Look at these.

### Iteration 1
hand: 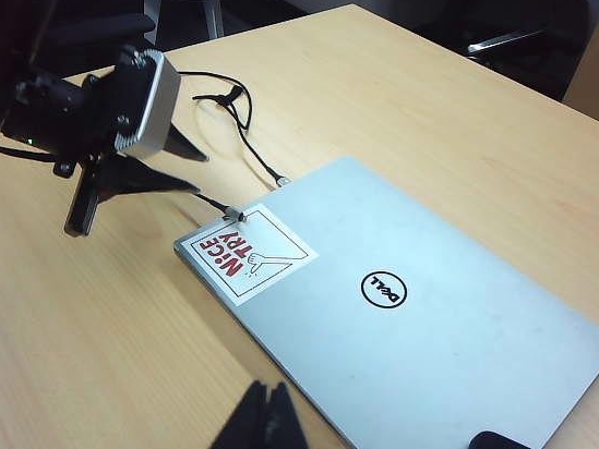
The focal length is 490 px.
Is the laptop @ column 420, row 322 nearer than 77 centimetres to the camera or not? Yes.
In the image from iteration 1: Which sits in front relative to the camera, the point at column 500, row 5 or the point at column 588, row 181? The point at column 588, row 181.

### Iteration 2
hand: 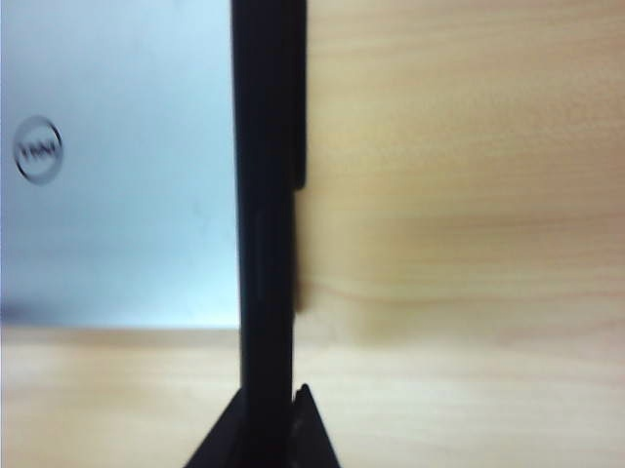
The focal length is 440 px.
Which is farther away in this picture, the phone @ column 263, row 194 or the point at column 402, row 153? The point at column 402, row 153.
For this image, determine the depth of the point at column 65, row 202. 27.3 centimetres.
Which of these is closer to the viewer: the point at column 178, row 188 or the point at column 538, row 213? The point at column 538, row 213.
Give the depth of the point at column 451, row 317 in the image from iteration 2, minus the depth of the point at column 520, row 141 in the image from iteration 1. -43.3 centimetres.
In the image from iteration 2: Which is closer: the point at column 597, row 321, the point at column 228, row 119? The point at column 597, row 321.
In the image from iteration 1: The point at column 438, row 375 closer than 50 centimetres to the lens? Yes.
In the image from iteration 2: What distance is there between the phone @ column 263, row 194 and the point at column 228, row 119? 17.1 centimetres.
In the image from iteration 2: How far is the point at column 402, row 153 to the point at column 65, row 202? 20.4 centimetres.
